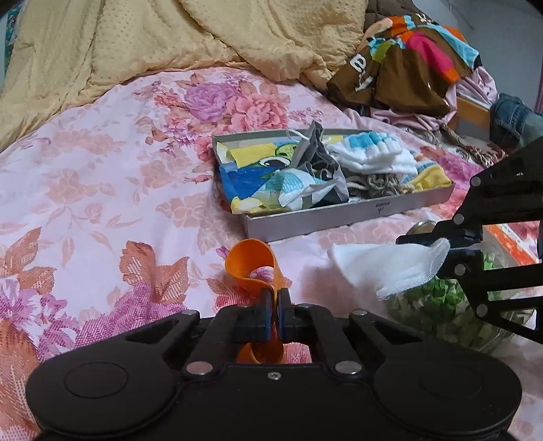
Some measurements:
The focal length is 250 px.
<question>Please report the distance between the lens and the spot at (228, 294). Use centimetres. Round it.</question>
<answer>Looks like 20 cm.</answer>
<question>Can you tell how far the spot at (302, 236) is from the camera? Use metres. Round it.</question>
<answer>I'd estimate 0.27 m.</answer>
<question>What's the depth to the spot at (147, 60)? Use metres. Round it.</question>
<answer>0.42 m, roughly.</answer>
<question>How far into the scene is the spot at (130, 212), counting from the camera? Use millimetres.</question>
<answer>Approximately 210 mm.</answer>
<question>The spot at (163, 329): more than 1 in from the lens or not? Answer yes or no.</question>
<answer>yes</answer>
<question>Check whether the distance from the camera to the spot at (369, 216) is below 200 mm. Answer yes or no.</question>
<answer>no</answer>
